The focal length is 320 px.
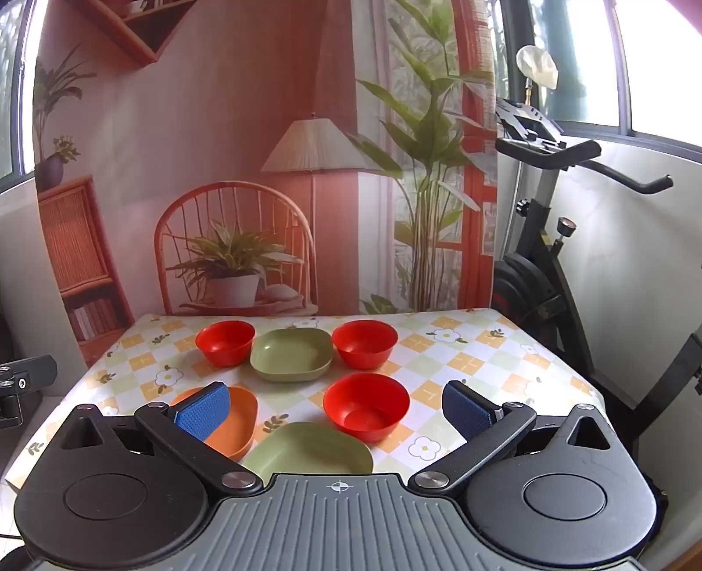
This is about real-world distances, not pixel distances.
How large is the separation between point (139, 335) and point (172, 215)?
308 mm

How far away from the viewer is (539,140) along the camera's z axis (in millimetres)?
677

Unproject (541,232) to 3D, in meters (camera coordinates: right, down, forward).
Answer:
(0.586, -0.214, 0.793)

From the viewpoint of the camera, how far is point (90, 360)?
81.8cm

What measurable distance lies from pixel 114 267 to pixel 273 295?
0.464 meters

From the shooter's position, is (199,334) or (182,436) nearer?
(182,436)

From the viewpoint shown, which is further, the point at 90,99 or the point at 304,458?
the point at 90,99

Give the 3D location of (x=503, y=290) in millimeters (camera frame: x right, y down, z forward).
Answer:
(542, -54, 969)

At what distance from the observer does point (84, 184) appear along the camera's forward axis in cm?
60.9

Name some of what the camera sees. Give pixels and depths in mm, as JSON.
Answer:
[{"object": "green plate", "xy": [292, 354], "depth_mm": 633}, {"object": "exercise bike", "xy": [549, 272], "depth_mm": 781}, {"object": "table", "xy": [483, 352], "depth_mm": 612}, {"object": "orange plate", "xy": [239, 422], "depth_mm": 467}]

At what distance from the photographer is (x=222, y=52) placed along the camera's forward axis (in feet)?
1.810

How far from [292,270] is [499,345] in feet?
1.774

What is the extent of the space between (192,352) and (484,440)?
0.680 meters

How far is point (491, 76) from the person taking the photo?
65.3 centimetres

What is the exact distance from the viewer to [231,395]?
1.642 feet

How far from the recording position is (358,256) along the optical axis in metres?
0.854

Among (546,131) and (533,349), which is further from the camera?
(546,131)

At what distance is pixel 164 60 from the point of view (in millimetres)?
525
